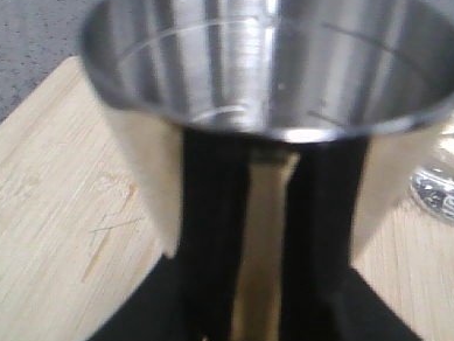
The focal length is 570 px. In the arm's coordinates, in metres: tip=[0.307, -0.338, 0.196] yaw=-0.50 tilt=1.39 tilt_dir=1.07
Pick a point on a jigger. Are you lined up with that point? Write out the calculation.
Jigger: pixel (278, 96)
Spot straight below the gripper: (251, 265)
Offset right in the picture: about 0.003 m
Offset up in the picture: about -0.005 m (as if seen from straight overhead; perspective puts the point's pixel above the landing spot)
Picture right, in the arm's axes = (cos(yaw), sin(yaw)) = (cos(-0.50), sin(-0.50)) = (0.878, -0.479)
Picture up, in the arm's axes = (-sin(yaw), cos(yaw)) = (0.479, 0.878)
Move = offset right * picture right + offset up * picture up = 0.003 * (0.878, -0.479) + (-0.005) * (0.479, 0.878) = (0.000, -0.006) m
Goal = tip + move = (0.307, -0.338) + (0.000, -0.006) = (0.307, -0.344) m
Distance to move = sqrt(0.000^2 + (-0.006)^2) = 0.006 m
Lined up (within 0.02 m)? 0.006 < 0.02, so yes
